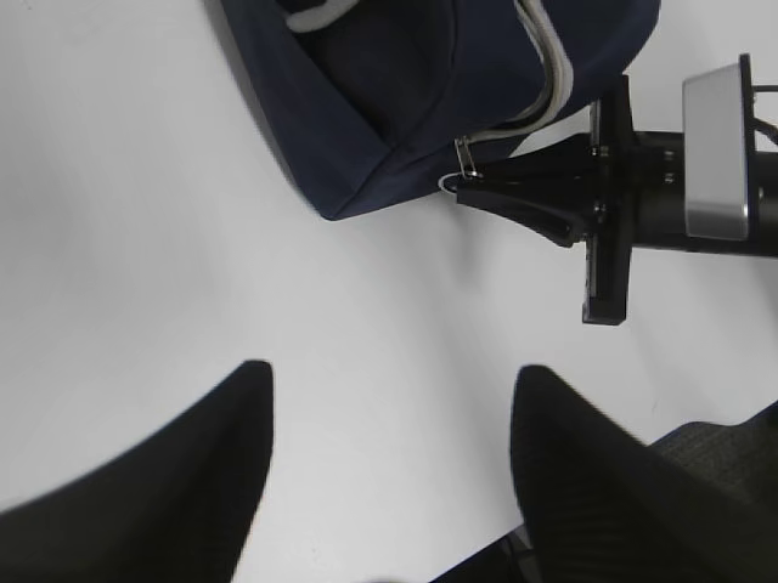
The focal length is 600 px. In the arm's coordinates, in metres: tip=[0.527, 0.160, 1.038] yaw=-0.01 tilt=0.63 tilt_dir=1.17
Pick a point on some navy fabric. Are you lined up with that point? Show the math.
Navy fabric: at (368, 97)
Going straight down, the gripper lands at: (280, 406)
Gap right in the image ≈ 0.023 m
Gap up in the image ≈ 0.143 m
Image right, in the arm's axes = (cos(yaw), sin(yaw)) = (cos(-0.01), sin(-0.01)) = (1.000, -0.010)
Image up, in the arm's axes = (-sin(yaw), cos(yaw)) = (0.010, 1.000)
Move = gap right · image right + gap up · image up = 0.023 · (1.000, -0.010) + 0.143 · (0.010, 1.000) = (0.024, 0.143) m
Goal = tip + move = (0.527, 0.160) + (0.024, 0.143) = (0.551, 0.303) m
Distance to move = √(0.024² + 0.143²) = 0.145 m
Lined up (within 0.02 m)? 0.145 ≥ 0.02, so no
